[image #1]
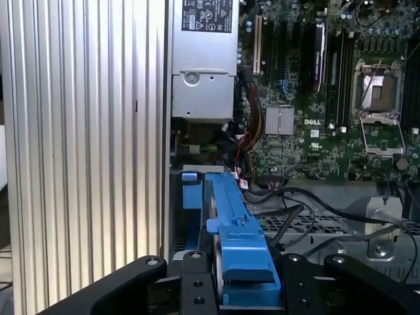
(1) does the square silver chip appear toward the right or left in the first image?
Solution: right
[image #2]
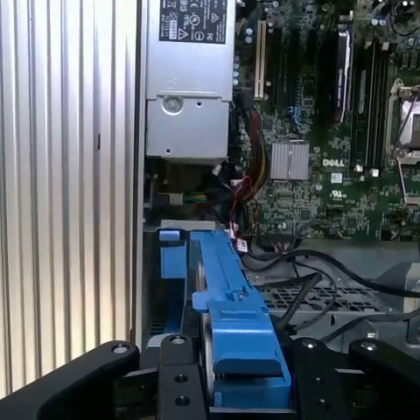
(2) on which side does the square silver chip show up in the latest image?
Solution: right
